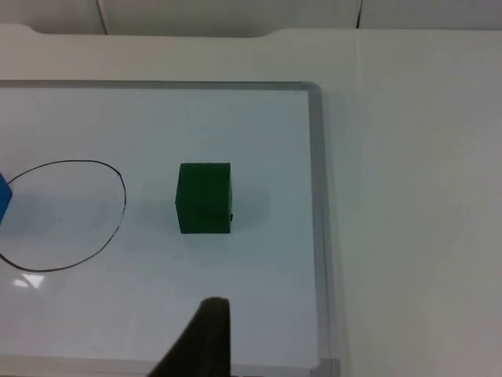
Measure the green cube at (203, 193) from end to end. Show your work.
True span ≈ 6.8 cm
Opposite edges: (203, 163), (203, 233)
Apparent span = 233 - 163 = 70 px
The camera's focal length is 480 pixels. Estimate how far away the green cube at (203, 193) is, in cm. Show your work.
Distance from the camera = focal length * true span / apparent span = 480 * 6.8 / 70 = 46.6 cm
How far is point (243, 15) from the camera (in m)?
0.74
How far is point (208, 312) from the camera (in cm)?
10.6
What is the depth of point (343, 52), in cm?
68.2
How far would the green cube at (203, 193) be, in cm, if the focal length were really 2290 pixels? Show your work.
Distance from the camera = focal length * true span / apparent span = 2290 * 6.8 / 70 = 222.5 cm
